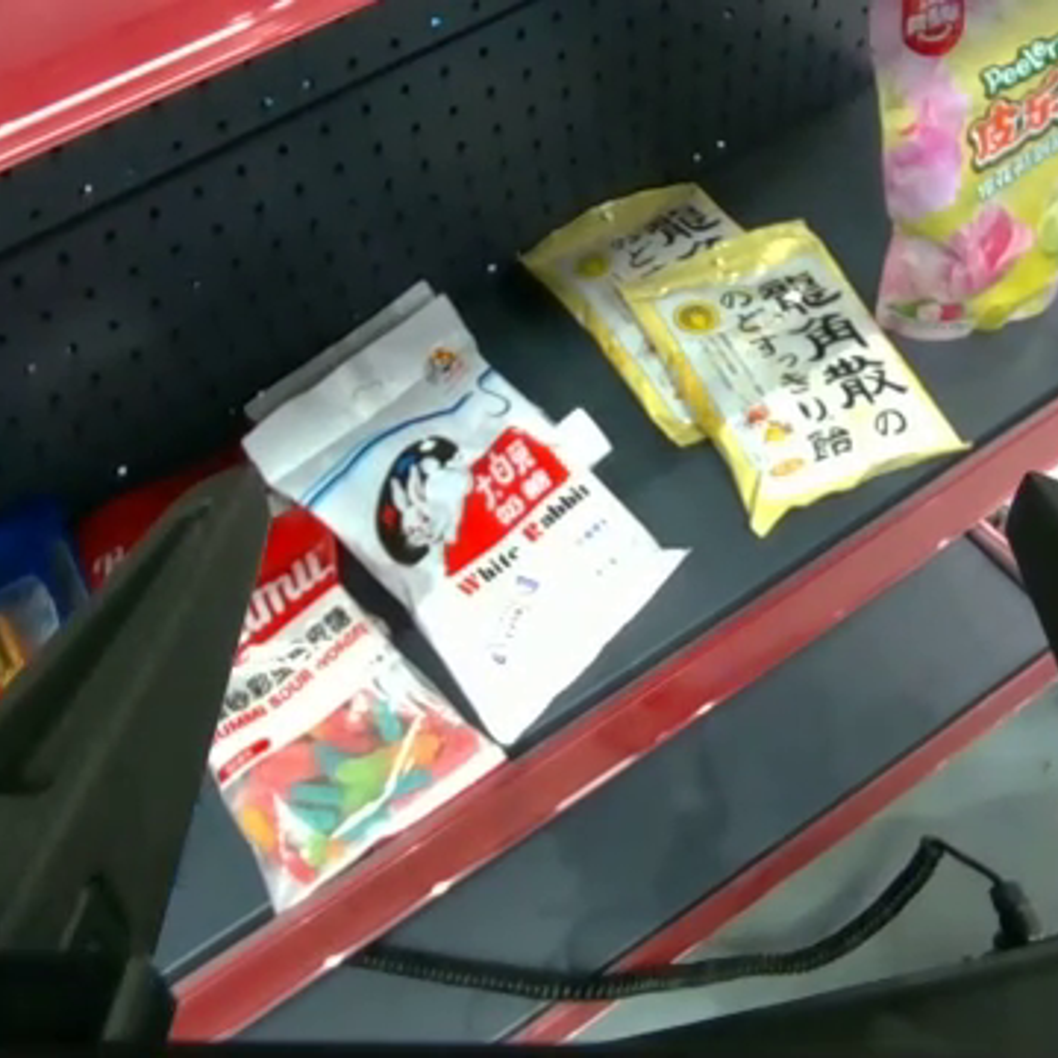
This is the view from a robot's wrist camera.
If every pixel's y were replaced by height minus y, which side would the yellow bag located at (x=818, y=412) land on, right or left?
Options: left | right
right
If this photo were rotated 90 degrees counterclockwise, would the yellow bag located at (x=818, y=412) end up nearer the bottom or top?
Options: top | bottom
top
